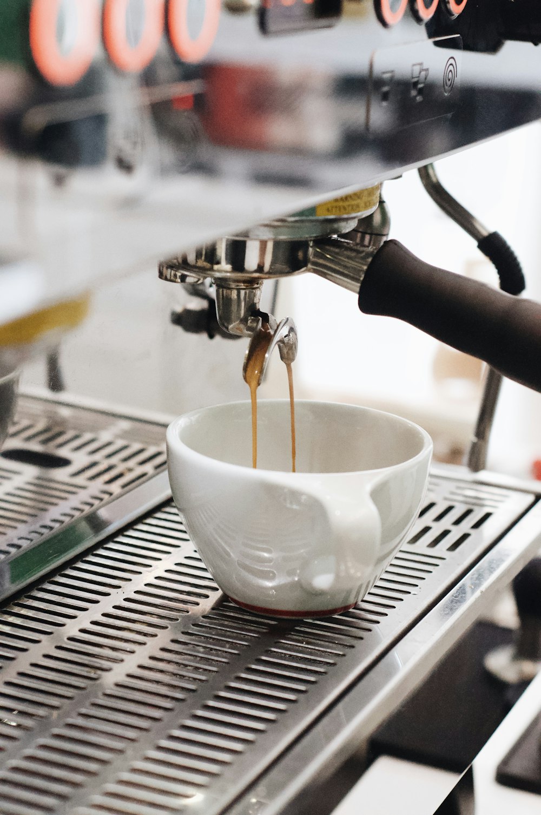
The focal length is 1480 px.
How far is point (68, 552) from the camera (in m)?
0.58
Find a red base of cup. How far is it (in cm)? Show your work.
Pixel: (291, 613)
Endpoints: (229, 597), (351, 607)
Size in the image = √((351 − 229)² + (607 − 597)²) = 122 px
Physical size ≈ 4.5 cm
Depth = focal length × physical size ÷ size in the image = 1480 × 4.5 ÷ 122 = 54.6 cm
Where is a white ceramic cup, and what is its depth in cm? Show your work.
Pixel: (301, 507)
Endpoints: (175, 498), (421, 500)
Size in the image = √((421 − 175)² + (500 − 498)²) = 246 px
Physical size ≈ 8.8 cm
Depth = focal length × physical size ÷ size in the image = 1480 × 8.8 ÷ 246 = 52.9 cm
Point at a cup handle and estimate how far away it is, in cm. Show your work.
Pixel: (346, 545)
Endpoints: (323, 592), (373, 485)
Size in the image = √((373 − 323)² + (592 − 485)²) = 118 px
Physical size ≈ 4.0 cm
Depth = focal length × physical size ÷ size in the image = 1480 × 4.0 ÷ 118 = 50.2 cm
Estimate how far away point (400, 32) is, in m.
0.47
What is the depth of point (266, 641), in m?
0.53
